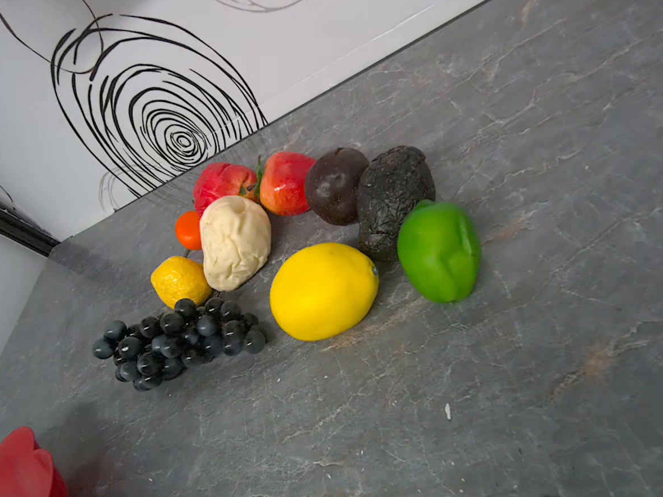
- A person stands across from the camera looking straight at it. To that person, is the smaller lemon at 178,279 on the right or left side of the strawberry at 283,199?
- right
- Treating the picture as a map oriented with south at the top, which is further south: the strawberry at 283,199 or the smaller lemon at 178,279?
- the strawberry
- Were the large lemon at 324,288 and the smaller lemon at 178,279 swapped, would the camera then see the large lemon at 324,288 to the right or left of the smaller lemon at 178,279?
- left
